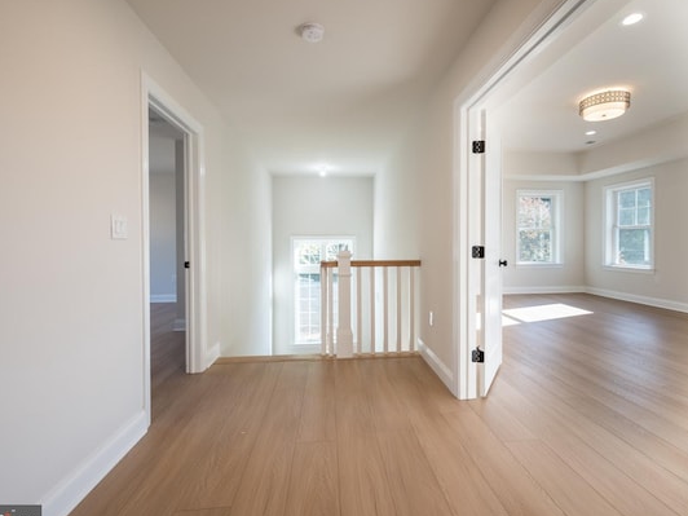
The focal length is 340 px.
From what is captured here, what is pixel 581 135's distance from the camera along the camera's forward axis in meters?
4.96

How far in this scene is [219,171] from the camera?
11.1 ft

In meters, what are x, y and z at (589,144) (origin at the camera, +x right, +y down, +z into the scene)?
(4.23, -1.96, 5.49)

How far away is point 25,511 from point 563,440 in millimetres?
2337

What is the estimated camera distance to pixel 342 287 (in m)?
3.22

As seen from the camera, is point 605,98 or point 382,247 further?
point 382,247

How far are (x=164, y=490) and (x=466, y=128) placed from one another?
2.57m

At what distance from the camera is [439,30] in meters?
1.99

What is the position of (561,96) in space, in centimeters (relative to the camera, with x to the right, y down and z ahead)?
(237, -175, 348)

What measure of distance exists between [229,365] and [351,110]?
265 centimetres

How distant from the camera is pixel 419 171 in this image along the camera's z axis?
3302 mm

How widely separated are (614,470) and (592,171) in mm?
5979

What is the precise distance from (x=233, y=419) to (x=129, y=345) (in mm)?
727

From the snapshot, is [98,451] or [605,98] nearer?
[98,451]

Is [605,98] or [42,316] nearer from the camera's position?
[42,316]

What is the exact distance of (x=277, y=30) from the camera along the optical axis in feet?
6.73

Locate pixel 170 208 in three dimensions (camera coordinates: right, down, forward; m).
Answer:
(-3.55, -1.02, 7.22)

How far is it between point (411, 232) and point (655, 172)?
4.67 metres

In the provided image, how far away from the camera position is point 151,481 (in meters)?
1.57

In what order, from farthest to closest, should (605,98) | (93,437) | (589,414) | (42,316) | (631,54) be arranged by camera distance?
(605,98), (631,54), (589,414), (93,437), (42,316)

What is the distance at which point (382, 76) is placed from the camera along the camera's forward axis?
2607 millimetres

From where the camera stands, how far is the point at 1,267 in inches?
46.5

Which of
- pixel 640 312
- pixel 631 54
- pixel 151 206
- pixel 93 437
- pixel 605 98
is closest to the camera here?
pixel 93 437
